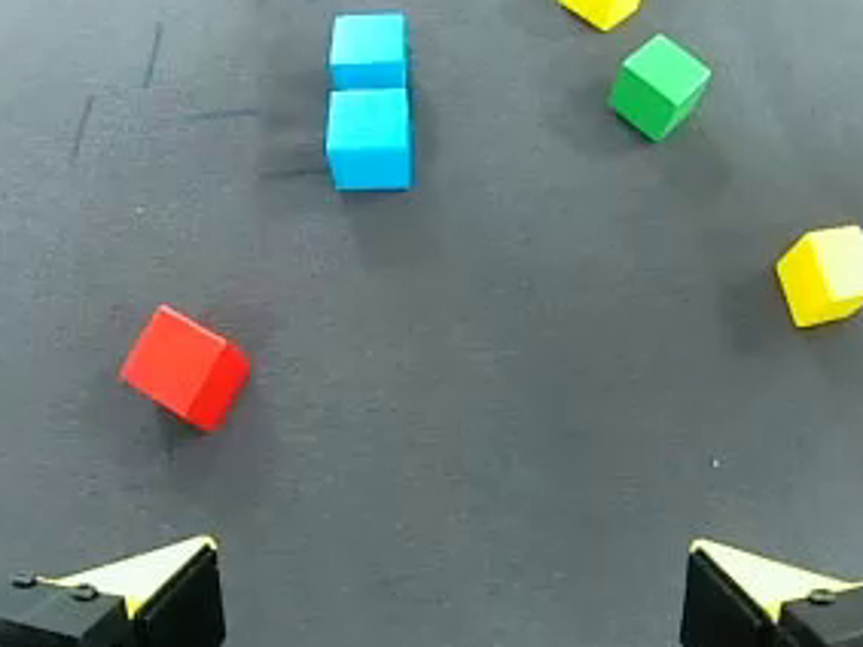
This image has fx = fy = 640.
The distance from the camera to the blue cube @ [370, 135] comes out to 23 cm.
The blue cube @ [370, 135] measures 3 cm across.
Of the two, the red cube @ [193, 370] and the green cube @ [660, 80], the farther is the green cube.
